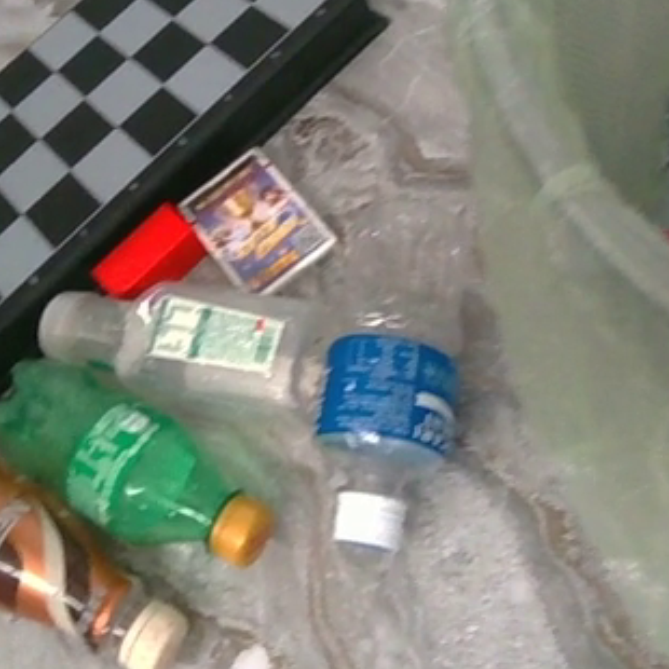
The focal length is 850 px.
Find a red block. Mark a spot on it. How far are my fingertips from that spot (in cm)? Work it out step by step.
Where the fingertips would meet: at (295, 535), depth ~ 9.3 cm
Red block: at (149, 253), depth ~ 48.9 cm
Forward = object depth - fingertip depth = 48.9 - 9.3 = 39.6 cm
Right of the fingertips ~ -8.0 cm
Down from the fingertips ~ -1.4 cm
Distance = sqrt(forward**2 + right**2 + down**2) = sqrt(39.6**2 + (-8.0)**2 + (-1.4)**2) = 40.4 cm
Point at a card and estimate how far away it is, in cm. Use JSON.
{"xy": [257, 221], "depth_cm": 49.1}
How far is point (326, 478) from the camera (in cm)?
42.3
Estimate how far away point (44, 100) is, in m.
0.563
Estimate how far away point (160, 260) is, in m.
0.487
